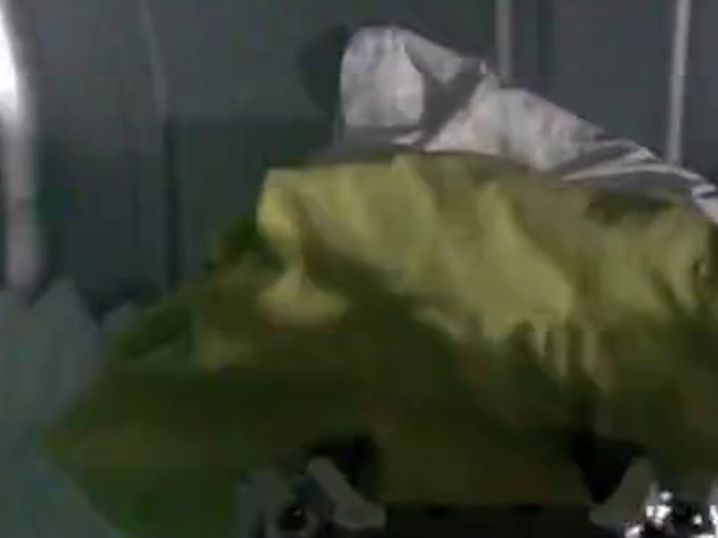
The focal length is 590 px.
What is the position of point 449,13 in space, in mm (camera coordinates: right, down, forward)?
(44, -124, 282)

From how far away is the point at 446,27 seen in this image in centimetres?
28.4

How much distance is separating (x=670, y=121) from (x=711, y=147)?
23 millimetres

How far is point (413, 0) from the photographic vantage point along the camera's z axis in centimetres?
28.5

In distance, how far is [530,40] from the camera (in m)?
0.28

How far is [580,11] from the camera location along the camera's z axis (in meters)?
0.27

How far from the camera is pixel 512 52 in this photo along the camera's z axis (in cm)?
28.2

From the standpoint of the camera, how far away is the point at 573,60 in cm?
27.3

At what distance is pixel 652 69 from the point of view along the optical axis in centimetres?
26.2

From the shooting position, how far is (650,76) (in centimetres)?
26.3

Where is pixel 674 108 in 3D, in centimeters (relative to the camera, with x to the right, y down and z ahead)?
(14.8, -7.6, 26.1)
